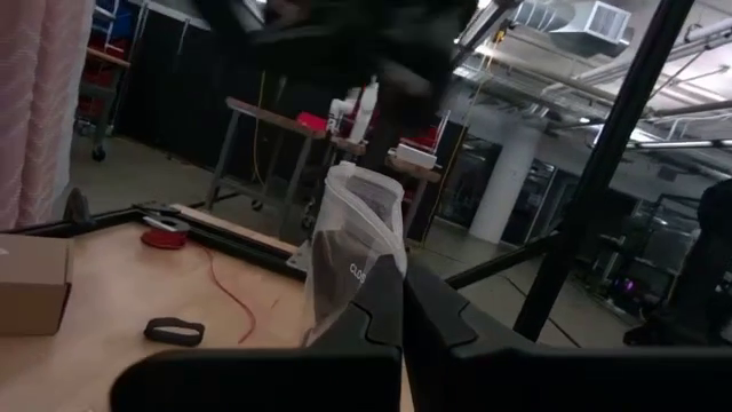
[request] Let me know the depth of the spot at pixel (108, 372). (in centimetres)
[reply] around 31.2 centimetres
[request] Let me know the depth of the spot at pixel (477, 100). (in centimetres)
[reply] around 490.7 centimetres
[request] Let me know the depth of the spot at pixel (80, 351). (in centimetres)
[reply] around 32.4 centimetres
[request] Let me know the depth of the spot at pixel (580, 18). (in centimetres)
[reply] around 318.2 centimetres
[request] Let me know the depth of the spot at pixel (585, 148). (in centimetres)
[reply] around 486.9 centimetres
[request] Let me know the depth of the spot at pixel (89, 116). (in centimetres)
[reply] around 368.4 centimetres
